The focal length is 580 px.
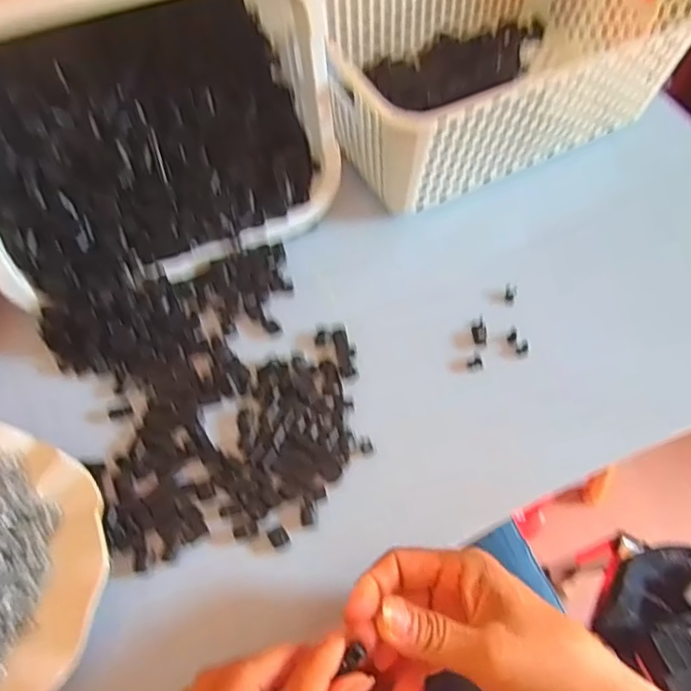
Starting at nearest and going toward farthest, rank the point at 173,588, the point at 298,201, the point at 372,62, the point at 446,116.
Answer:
1. the point at 173,588
2. the point at 446,116
3. the point at 298,201
4. the point at 372,62

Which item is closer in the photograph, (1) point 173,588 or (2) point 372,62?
(1) point 173,588

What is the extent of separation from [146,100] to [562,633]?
41.3cm

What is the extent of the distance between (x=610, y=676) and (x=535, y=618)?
42 millimetres

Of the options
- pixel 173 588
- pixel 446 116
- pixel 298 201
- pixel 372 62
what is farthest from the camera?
pixel 372 62

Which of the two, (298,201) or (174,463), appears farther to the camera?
(298,201)

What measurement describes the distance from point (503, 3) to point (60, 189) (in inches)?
17.81

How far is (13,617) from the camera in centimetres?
32.1

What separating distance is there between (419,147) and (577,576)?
79.3cm

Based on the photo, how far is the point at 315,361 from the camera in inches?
16.53

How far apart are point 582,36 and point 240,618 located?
589mm

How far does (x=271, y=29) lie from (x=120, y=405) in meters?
0.283

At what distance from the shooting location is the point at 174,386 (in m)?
0.407

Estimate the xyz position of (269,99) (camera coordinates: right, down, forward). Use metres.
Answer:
(-0.056, -0.182, 0.440)

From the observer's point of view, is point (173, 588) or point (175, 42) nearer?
point (173, 588)

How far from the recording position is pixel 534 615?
282mm

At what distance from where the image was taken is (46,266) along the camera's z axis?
1.307 ft

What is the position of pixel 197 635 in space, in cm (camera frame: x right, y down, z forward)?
(-8.7, 17.2, 34.3)

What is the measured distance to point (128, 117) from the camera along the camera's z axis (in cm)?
40.7

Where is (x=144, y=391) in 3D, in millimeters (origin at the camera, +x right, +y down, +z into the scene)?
(-137, 32, 404)

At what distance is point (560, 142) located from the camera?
49.9 centimetres

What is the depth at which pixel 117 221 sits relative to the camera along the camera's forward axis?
414mm

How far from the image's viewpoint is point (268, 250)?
18.07 inches
